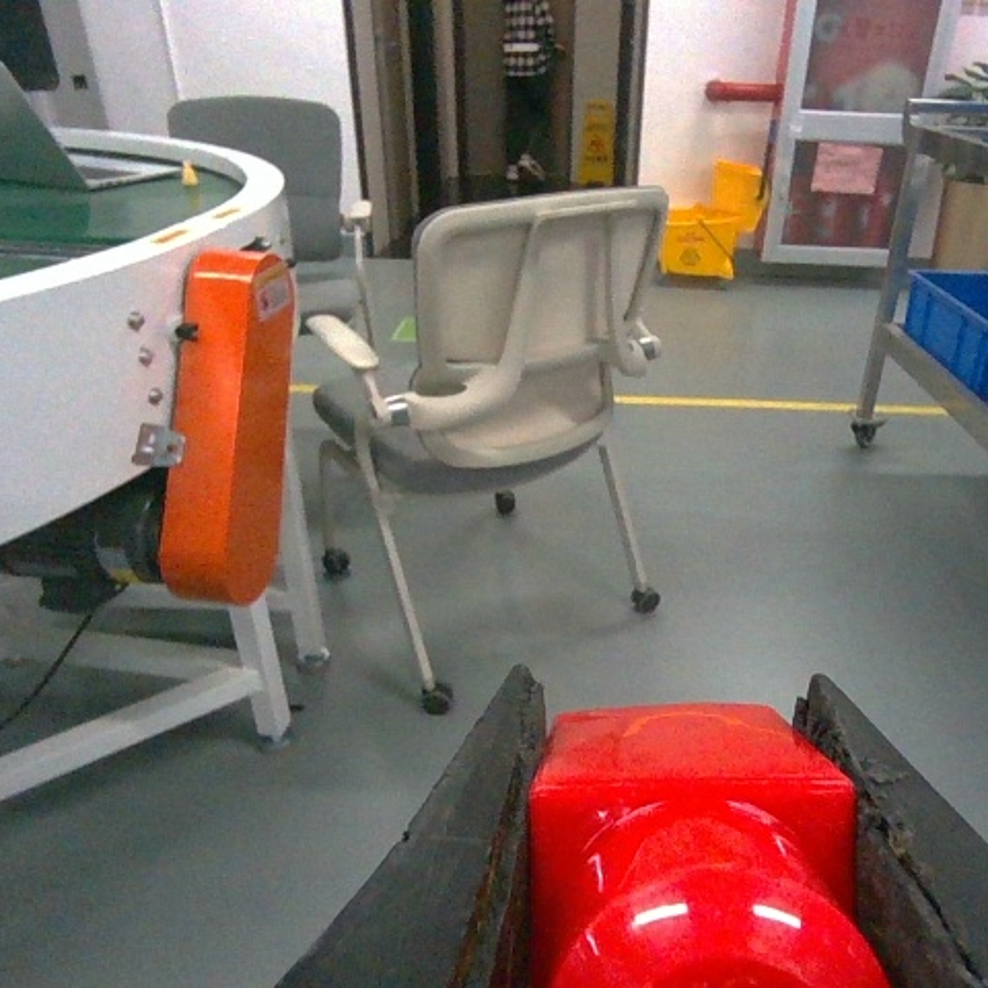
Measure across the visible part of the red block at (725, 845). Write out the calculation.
Real size ≈ 2.9 cm
Edges: (532, 845), (855, 845)
Apparent size = 855 − 532 = 323 px
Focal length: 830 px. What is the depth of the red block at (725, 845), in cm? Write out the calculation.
Depth = focal length × real size / apparent size = 830 × 2.9 / 323 = 7.5 cm
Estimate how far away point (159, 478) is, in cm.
102.0
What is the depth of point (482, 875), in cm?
6.7
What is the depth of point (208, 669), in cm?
132.6
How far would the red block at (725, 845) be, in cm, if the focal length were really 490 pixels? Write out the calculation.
Depth = focal length × real size / apparent size = 490 × 2.9 / 323 = 4.4 cm
